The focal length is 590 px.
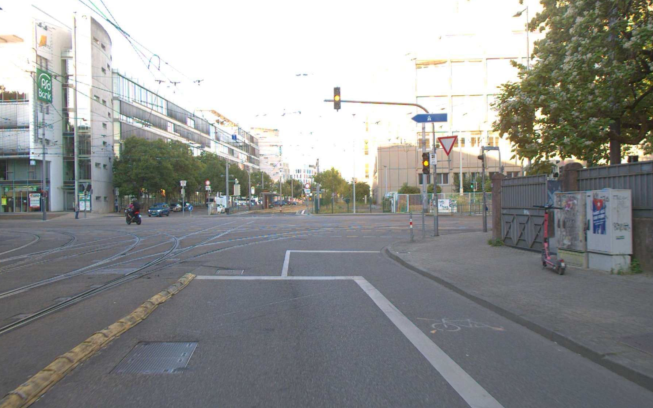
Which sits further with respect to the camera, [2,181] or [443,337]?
[2,181]

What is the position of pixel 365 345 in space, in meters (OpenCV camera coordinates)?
(0.42, 1.47, 6.44)

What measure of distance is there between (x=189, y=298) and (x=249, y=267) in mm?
4432

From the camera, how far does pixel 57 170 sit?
7870 centimetres

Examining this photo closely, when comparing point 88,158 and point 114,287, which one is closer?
point 114,287

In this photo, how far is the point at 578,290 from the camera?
29.8 ft

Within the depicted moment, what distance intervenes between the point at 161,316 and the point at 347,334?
2.76m

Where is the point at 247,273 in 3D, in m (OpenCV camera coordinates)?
(-1.75, 1.46, 13.03)

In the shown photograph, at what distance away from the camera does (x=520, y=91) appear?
2011cm

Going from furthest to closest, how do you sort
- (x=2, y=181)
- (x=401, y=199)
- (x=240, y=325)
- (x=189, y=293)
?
1. (x=2, y=181)
2. (x=401, y=199)
3. (x=189, y=293)
4. (x=240, y=325)

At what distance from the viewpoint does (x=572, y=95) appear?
1986cm

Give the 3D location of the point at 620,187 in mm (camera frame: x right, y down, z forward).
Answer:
(5443, -287, 10933)

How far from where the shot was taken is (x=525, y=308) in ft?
26.9

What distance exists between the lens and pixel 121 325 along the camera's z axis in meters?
7.12

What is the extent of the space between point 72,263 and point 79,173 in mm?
68247

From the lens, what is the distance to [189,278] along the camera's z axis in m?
11.4

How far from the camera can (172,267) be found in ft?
46.2

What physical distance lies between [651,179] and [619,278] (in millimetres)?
1713

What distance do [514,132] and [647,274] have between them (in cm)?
1169

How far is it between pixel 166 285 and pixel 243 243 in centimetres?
1059

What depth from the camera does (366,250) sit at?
62.1 ft

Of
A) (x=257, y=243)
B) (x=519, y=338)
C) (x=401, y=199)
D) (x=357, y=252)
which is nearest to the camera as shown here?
(x=519, y=338)

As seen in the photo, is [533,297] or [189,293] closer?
[533,297]
